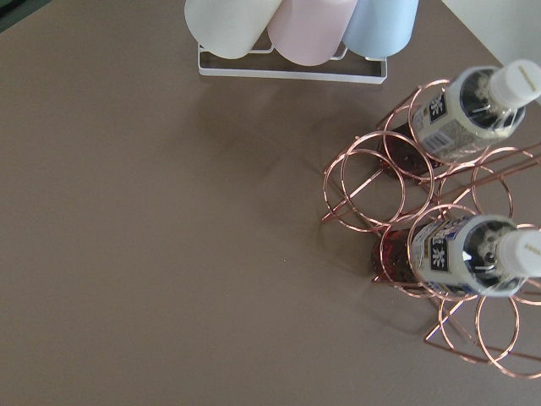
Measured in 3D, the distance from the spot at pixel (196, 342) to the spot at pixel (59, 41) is 14.8 in.
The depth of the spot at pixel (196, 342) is 16.3 in.
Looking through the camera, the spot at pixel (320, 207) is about 18.2 in away.
